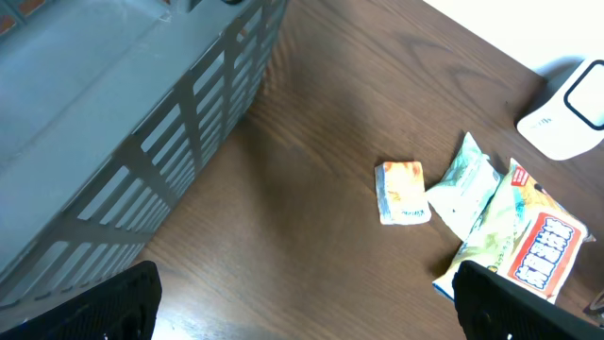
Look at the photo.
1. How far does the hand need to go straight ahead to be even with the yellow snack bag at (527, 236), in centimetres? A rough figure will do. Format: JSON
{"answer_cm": 21}
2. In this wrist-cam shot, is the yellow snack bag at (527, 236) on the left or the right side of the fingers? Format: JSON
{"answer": "right"}
